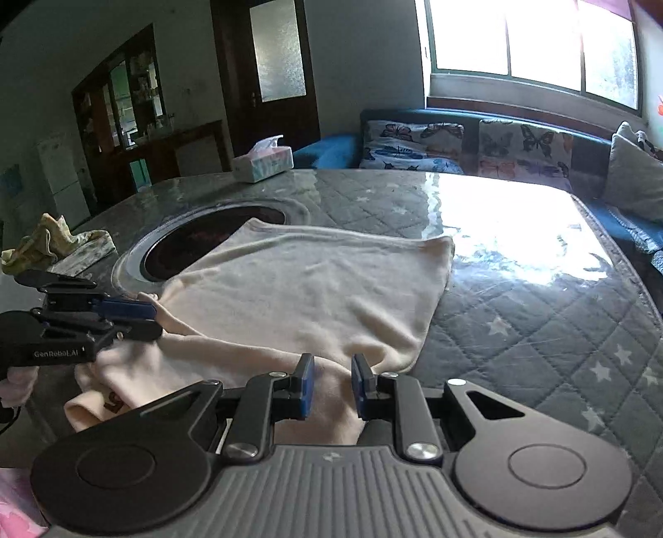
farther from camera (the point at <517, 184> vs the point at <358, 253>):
the point at <517, 184>
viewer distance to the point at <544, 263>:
28.8 centimeters
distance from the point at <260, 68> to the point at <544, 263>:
286.0 centimeters
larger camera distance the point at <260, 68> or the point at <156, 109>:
the point at <156, 109>
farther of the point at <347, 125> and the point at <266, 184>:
the point at <347, 125>
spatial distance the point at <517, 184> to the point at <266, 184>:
52.2 centimeters
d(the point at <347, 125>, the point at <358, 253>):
197.1 centimeters
